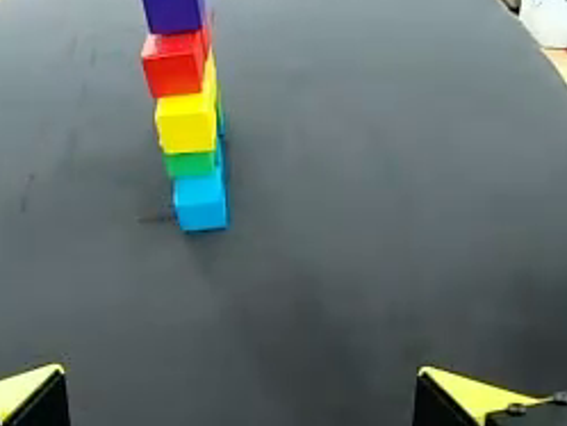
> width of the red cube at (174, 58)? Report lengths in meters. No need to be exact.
around 0.03m
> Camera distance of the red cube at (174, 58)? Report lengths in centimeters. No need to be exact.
around 25cm
